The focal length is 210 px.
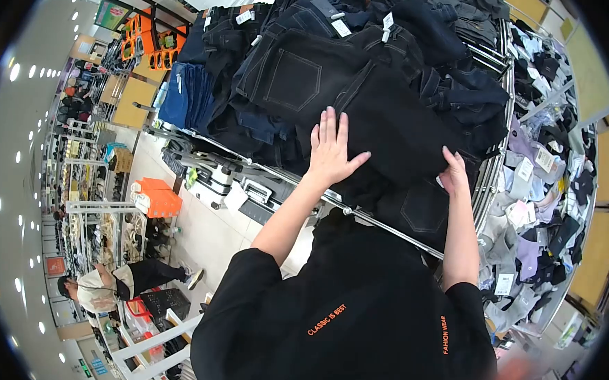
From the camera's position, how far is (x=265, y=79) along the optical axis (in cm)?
53.4

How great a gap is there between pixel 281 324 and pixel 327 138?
15.14 inches

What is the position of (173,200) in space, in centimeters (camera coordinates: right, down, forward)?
(-142.1, 10.3, 199.5)

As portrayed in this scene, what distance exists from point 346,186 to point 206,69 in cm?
81.2

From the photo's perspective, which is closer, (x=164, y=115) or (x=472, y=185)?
(x=472, y=185)

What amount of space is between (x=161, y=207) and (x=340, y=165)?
2.07 metres

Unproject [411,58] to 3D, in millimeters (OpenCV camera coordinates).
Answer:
(289, -360, 442)

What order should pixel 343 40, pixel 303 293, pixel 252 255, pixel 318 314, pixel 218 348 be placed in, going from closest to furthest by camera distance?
1. pixel 218 348
2. pixel 318 314
3. pixel 303 293
4. pixel 252 255
5. pixel 343 40

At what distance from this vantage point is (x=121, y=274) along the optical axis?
1.21m

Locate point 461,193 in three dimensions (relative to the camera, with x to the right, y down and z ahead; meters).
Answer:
(0.382, 0.007, 0.416)

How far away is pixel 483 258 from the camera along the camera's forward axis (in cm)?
49.6

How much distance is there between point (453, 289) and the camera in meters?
0.31

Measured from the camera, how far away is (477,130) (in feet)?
1.64

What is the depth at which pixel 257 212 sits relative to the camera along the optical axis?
1.02 meters

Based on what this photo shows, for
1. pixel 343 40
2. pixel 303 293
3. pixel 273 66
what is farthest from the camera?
pixel 273 66

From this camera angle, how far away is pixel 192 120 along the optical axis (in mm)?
903

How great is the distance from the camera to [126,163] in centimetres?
267.4

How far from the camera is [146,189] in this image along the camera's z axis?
194.8 centimetres

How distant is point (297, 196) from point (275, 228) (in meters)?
0.08

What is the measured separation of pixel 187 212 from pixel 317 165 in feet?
6.83

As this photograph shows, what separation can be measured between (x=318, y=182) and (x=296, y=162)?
1.082 ft

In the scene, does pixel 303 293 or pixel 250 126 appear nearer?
pixel 303 293

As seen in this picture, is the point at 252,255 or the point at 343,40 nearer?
the point at 252,255
